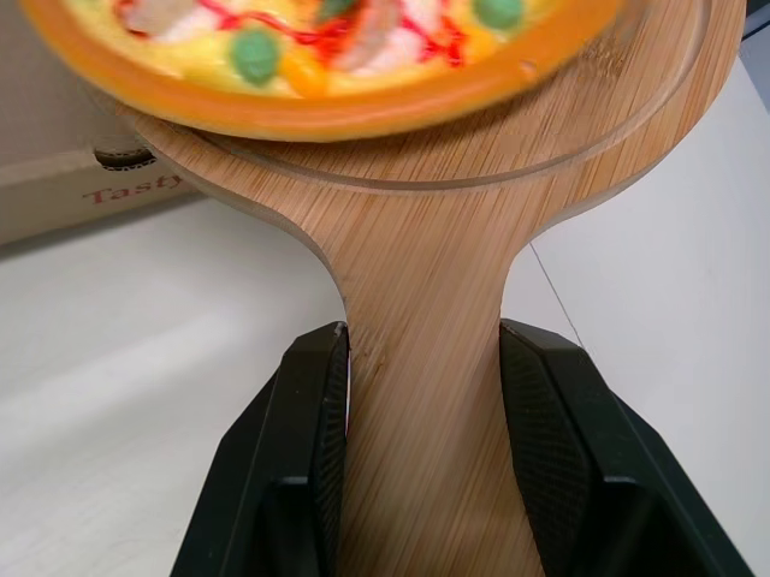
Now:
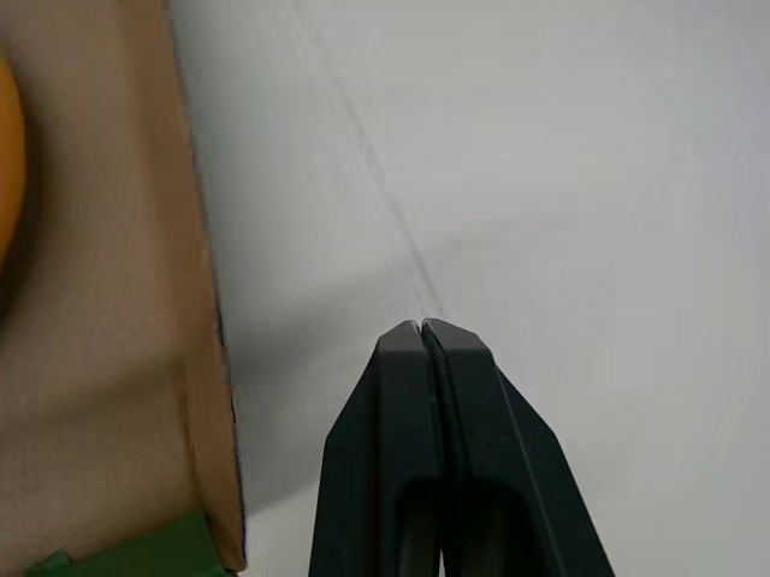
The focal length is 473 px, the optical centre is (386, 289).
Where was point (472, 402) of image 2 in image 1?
on the gripper
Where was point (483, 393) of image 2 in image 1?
on the gripper
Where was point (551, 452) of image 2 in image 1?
on the gripper
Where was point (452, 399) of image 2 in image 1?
on the gripper
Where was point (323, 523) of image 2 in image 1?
on the gripper
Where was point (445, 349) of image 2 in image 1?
on the gripper
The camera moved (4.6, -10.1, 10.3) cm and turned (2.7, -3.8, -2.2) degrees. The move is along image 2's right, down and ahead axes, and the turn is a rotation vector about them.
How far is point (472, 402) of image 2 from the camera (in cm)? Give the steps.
In image 1: it moves with the camera, so can't triangulate
Depth by eye ≈ 6.5 cm
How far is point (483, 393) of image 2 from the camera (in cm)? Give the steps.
In image 1: it moves with the camera, so can't triangulate
Depth by eye ≈ 6.7 cm
